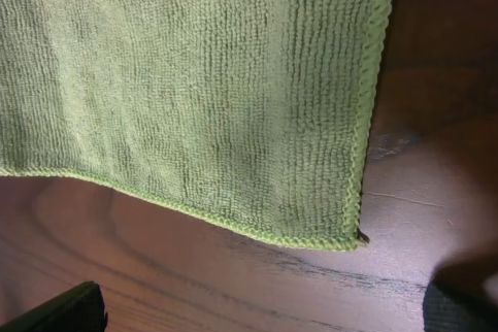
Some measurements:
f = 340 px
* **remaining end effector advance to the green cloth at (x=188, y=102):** 4.9 centimetres
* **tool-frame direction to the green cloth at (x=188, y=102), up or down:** up
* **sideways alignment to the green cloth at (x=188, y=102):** 2.6 centimetres left
